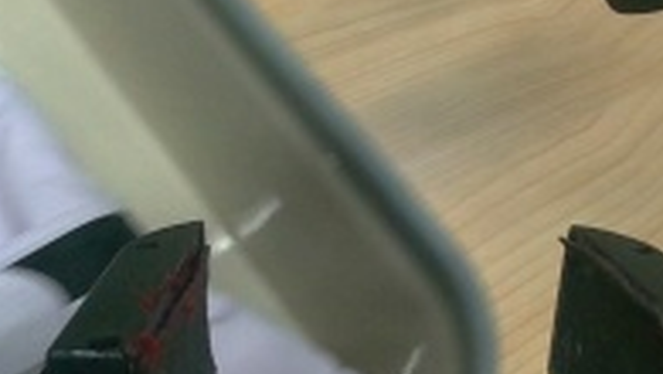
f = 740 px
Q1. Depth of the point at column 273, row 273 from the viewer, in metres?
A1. 0.223 metres

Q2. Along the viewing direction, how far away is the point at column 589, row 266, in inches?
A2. 3.7 inches

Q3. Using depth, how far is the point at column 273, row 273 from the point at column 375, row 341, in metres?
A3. 0.050 metres

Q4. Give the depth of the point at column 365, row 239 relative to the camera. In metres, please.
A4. 0.173 metres

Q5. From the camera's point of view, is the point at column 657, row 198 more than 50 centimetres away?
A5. no

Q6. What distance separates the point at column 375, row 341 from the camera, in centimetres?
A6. 18.4 centimetres

